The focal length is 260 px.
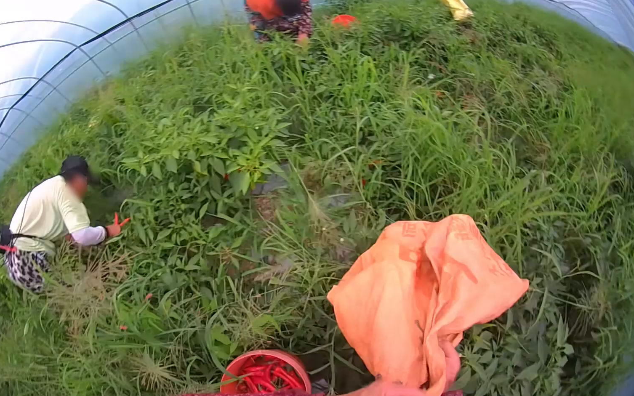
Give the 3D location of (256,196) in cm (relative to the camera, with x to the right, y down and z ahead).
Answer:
(-37.0, -1.0, 154.9)

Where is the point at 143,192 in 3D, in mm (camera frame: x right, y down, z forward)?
(-976, -34, 1227)

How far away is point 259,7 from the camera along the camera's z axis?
160.3 cm

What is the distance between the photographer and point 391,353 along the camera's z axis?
0.34 m

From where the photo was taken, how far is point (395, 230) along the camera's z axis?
783mm

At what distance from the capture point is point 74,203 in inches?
31.05

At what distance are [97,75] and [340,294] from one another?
3884 millimetres

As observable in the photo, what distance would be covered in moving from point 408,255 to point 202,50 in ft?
5.85

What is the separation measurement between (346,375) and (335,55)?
1739 mm

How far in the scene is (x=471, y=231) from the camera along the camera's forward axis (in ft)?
2.01

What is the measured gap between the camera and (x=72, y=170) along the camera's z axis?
2.892 ft

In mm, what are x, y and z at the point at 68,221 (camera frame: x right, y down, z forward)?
(-1085, 103, 740)

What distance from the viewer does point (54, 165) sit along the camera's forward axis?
45.70 inches

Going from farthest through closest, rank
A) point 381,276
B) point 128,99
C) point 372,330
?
point 128,99, point 381,276, point 372,330

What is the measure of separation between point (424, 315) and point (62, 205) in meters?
1.37

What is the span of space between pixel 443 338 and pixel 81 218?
54.19 inches

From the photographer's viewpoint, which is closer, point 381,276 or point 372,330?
point 372,330

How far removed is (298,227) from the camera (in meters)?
0.96

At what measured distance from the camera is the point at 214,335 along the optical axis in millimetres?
749

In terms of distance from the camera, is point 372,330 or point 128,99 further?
point 128,99

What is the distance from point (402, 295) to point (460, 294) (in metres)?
0.11

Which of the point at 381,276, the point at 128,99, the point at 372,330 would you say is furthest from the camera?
the point at 128,99
